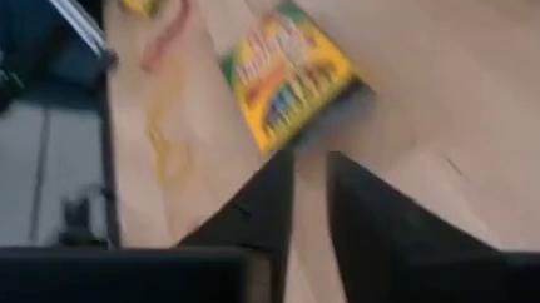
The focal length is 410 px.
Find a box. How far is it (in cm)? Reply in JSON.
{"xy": [288, 71], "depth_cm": 25.7}
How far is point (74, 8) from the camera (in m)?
0.54
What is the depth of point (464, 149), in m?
0.19
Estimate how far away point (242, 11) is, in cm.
36.3
